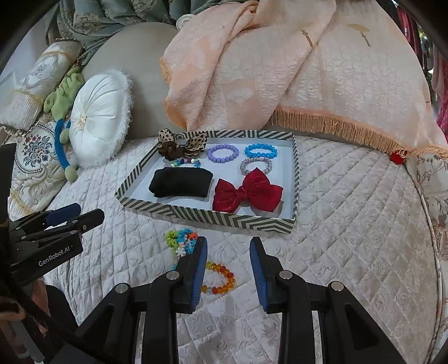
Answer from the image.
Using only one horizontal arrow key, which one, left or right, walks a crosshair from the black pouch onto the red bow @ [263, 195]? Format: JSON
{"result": "right"}
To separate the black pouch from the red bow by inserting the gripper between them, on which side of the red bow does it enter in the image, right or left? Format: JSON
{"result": "left"}
